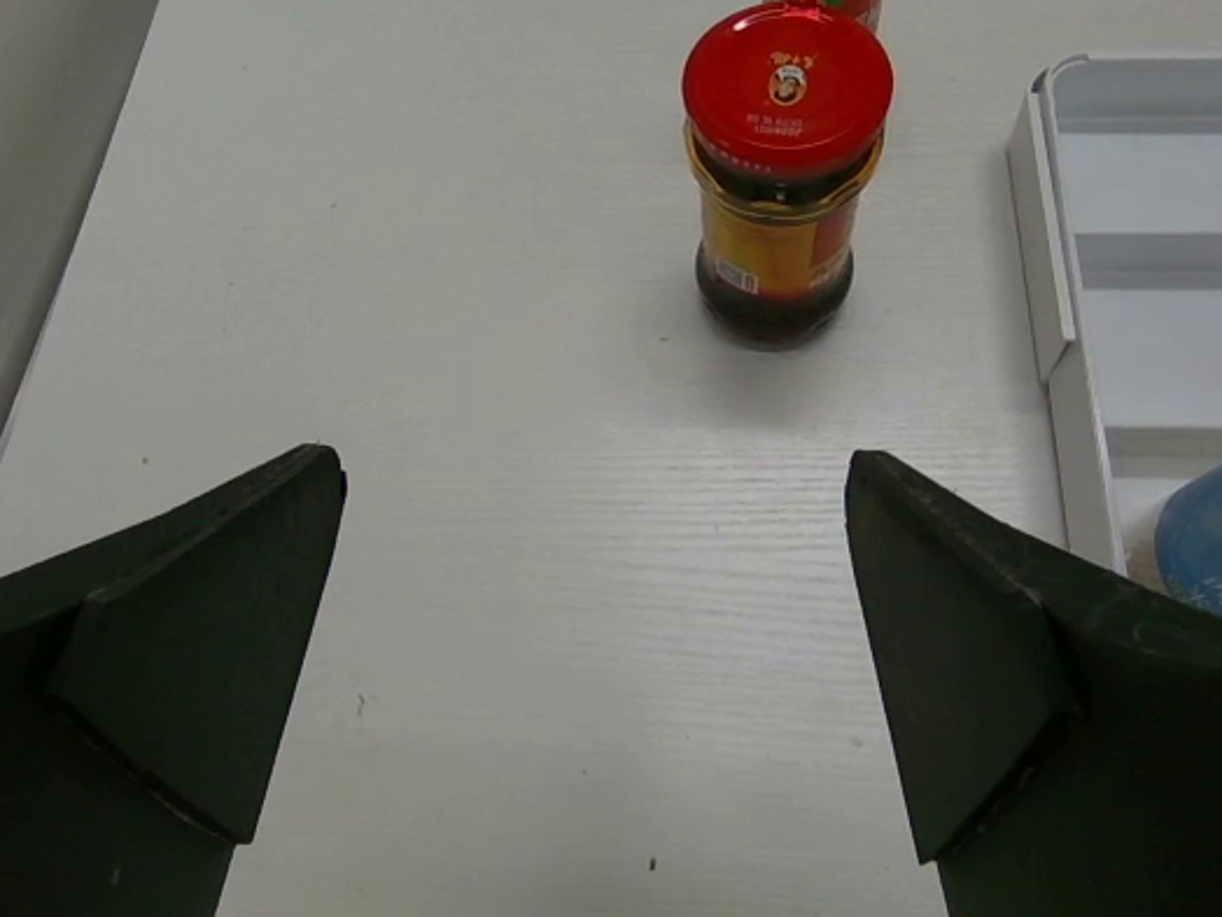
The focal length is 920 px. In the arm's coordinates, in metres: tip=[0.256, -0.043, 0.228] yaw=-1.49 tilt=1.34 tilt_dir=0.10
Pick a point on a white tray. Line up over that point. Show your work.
White tray: at (1202, 194)
Where the gripper would land: (655, 665)
Error right in the image ≈ 0.239 m
Error up in the image ≈ 0.189 m
Image right, in the arm's axes = (cos(yaw), sin(yaw)) = (cos(-1.49), sin(-1.49)) = (0.081, -0.997)
Image up, in the arm's axes = (-sin(yaw), cos(yaw)) = (0.997, 0.081)
Move = error right × image right + error up × image up = 0.239 × (0.081, -0.997) + 0.189 × (0.997, 0.081) = (0.208, -0.223) m
Goal = tip + move = (0.256, -0.043) + (0.208, -0.223) = (0.464, -0.266) m
Distance to move = √(0.208² + (-0.223)²) = 0.305 m
Lined up before moving (within 0.02 m)? 0.305 ≥ 0.02, so no
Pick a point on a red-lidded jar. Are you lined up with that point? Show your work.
Red-lidded jar: at (787, 87)
Where the gripper would land: (655, 665)
Error right in the image ≈ 0.049 m
Error up in the image ≈ 0.152 m
Image right, in the arm's axes = (cos(yaw), sin(yaw)) = (cos(-1.49), sin(-1.49)) = (0.081, -0.997)
Image up, in the arm's axes = (-sin(yaw), cos(yaw)) = (0.997, 0.081)
Move = error right × image right + error up × image up = 0.049 × (0.081, -0.997) + 0.152 × (0.997, 0.081) = (0.156, -0.037) m
Goal = tip + move = (0.256, -0.043) + (0.156, -0.037) = (0.412, -0.080) m
Distance to move = √(0.156² + (-0.037)²) = 0.160 m
Lined up (within 0.02 m)? 0.160 ≥ 0.02, so no
